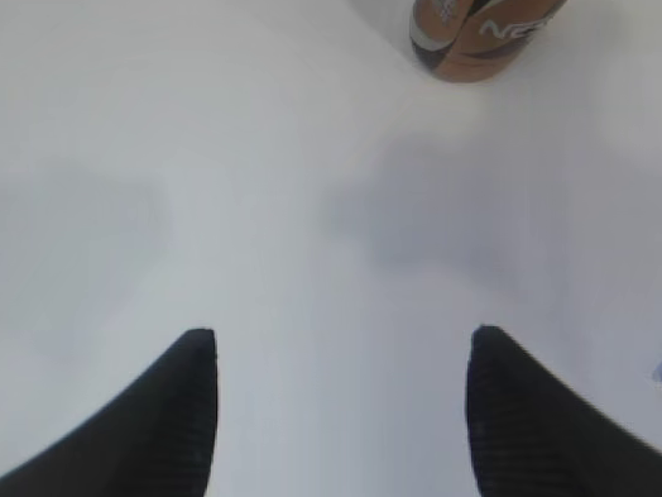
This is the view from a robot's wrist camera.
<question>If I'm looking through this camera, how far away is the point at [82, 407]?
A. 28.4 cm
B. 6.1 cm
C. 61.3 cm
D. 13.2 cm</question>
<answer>A. 28.4 cm</answer>
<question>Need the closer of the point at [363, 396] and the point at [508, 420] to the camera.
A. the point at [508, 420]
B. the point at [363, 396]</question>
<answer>A. the point at [508, 420]</answer>
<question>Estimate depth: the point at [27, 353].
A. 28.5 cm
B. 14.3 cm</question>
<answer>A. 28.5 cm</answer>
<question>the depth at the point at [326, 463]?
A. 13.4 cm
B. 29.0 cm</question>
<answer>B. 29.0 cm</answer>
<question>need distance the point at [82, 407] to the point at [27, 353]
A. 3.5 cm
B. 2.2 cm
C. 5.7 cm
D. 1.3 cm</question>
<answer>A. 3.5 cm</answer>
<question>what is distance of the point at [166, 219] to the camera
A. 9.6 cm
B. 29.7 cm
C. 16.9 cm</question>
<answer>B. 29.7 cm</answer>
